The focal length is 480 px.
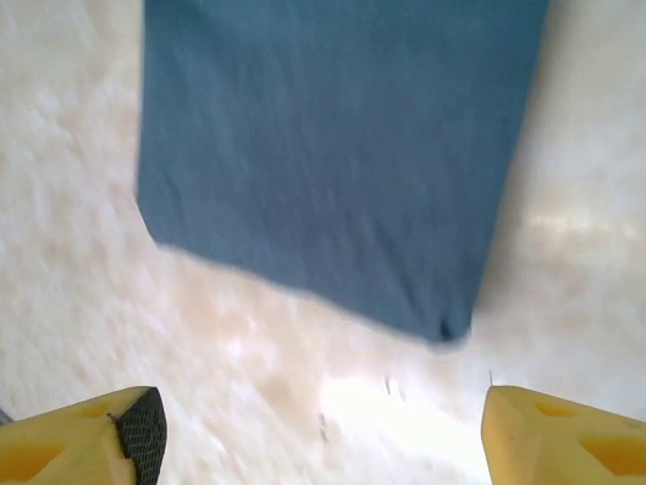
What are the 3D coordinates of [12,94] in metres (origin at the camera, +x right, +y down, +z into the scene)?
(-0.297, -0.141, 0.449)

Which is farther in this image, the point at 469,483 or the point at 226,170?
the point at 226,170

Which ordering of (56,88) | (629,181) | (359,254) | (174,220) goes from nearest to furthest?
(629,181) → (359,254) → (174,220) → (56,88)

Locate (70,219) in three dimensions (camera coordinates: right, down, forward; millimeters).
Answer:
(-214, -20, 403)

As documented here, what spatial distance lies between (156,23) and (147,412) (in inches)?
9.98

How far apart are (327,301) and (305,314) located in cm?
4.5

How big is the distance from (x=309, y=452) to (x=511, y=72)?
21.9 cm

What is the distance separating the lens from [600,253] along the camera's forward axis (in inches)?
7.21

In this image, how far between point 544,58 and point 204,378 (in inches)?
10.49

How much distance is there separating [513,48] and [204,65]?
162mm

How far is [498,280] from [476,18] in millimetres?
109

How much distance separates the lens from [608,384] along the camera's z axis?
185mm

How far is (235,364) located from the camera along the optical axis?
0.301 metres

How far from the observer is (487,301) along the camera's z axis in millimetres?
209

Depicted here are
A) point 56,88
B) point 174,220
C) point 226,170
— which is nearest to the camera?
point 226,170

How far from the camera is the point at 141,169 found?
294mm

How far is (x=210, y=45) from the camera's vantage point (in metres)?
0.261

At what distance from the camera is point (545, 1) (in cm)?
17.7

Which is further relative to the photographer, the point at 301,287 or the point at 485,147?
the point at 301,287

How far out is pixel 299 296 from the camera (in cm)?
26.7

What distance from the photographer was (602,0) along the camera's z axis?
0.577 ft

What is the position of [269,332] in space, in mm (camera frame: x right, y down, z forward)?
(-31, 53, 283)

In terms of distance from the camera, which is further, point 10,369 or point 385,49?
point 10,369
